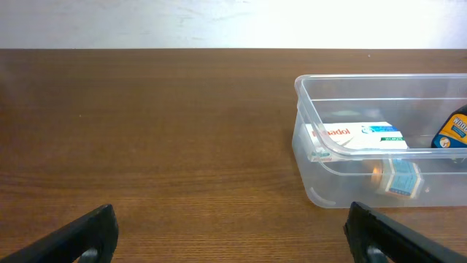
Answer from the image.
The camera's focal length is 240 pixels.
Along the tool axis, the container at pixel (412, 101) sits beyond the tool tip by 22.6 cm.
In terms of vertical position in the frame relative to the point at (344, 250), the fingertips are further up.
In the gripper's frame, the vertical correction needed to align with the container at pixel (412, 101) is 2.9 cm down.
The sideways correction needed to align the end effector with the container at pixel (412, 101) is 23.6 cm to the right.
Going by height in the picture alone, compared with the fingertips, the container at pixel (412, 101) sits higher.
